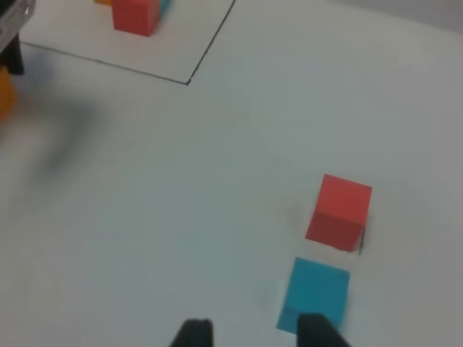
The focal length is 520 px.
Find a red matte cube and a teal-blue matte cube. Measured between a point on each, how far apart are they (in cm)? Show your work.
Red matte cube: at (340, 213), depth ≈ 40.7 cm
Teal-blue matte cube: at (315, 296), depth ≈ 36.1 cm
Gap across the image ≈ 6.3 cm
Depth gap = 40.7 - 36.1 = 4.6 cm
Straight-line distance = sqrt(gap across the image^2 + depth gap^2) = sqrt(6.3^2 + 4.6^2) = 7.8 cm
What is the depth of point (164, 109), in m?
0.519
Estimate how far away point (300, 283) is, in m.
0.366
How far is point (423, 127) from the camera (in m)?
0.533
